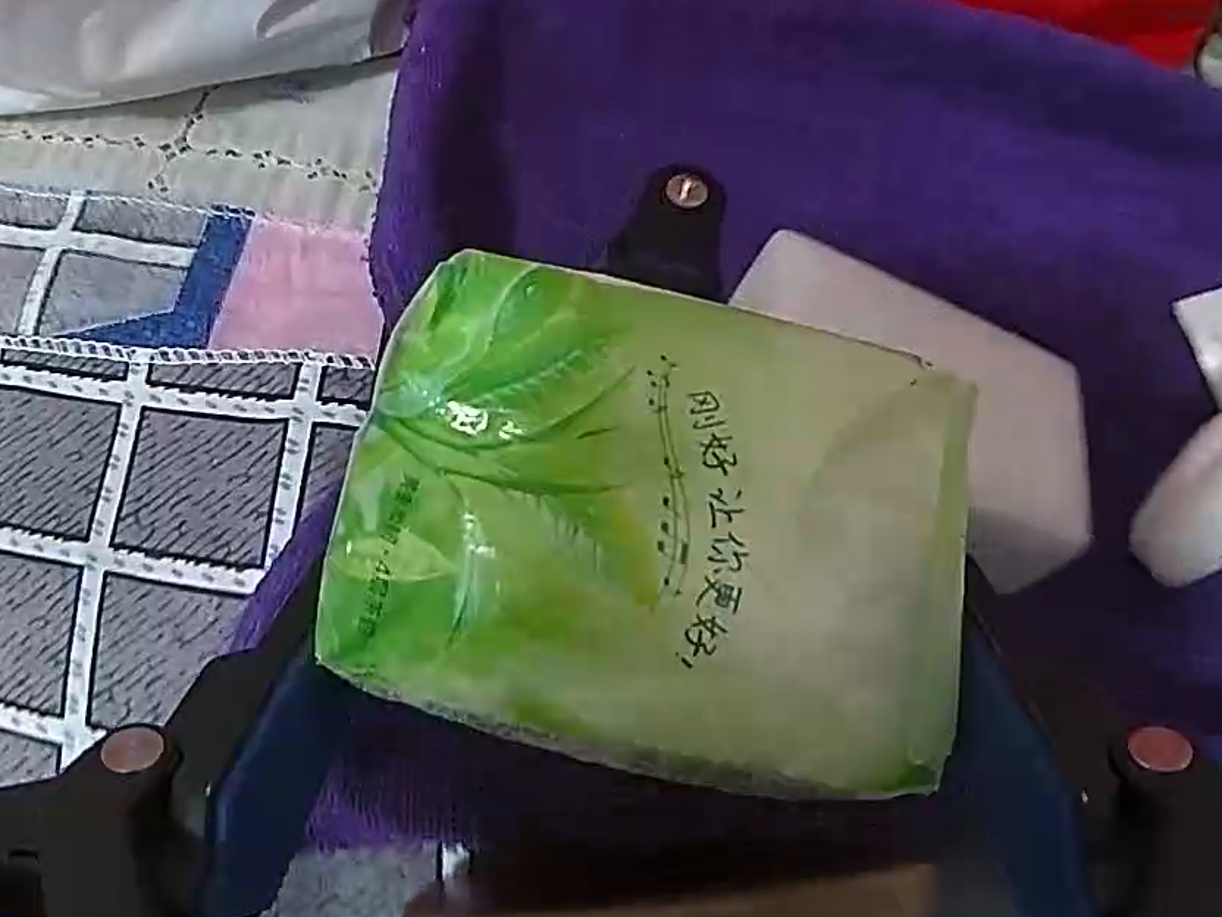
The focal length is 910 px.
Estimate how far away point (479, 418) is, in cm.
10.0
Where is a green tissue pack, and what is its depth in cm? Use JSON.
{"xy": [638, 529], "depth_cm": 9.5}
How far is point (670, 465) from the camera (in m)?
0.098
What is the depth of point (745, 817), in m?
0.126
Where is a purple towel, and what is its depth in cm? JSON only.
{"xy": [1062, 184], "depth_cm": 25.9}
